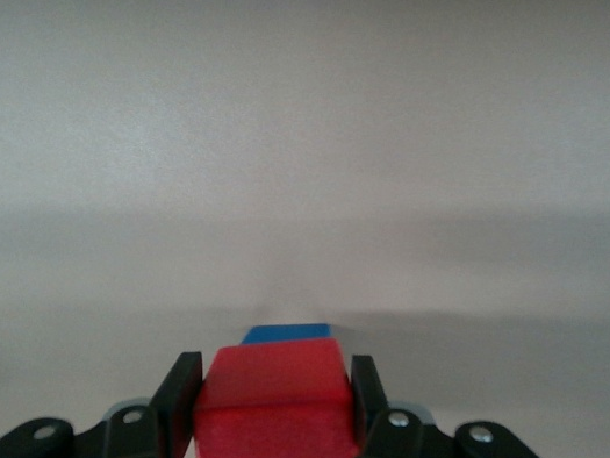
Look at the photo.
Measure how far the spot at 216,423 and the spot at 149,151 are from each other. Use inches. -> 7.3 inches
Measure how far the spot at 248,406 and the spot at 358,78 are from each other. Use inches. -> 7.4 inches
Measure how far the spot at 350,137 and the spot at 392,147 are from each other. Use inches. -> 1.0 inches
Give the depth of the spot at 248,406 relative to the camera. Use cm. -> 13.9 centimeters
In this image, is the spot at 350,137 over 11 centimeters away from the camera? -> yes
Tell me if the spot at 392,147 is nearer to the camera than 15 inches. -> yes
